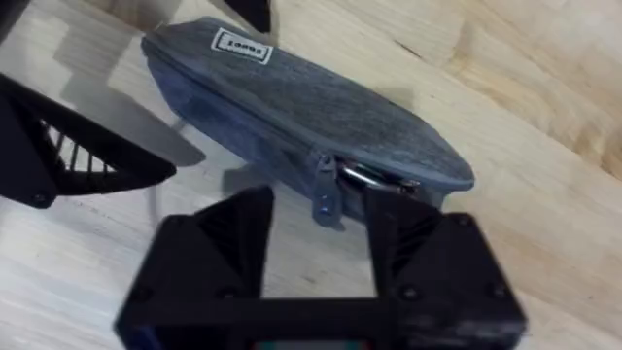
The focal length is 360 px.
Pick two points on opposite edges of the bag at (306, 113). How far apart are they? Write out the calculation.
Real span: about 8.1 cm
Edge pixels: (263, 169), (336, 75)
Span in pixels = sqrt((336 - 263)^2 + (169 - 75)^2) = 119 px
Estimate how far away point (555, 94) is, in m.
0.315
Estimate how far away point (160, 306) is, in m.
0.104
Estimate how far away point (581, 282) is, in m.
0.348
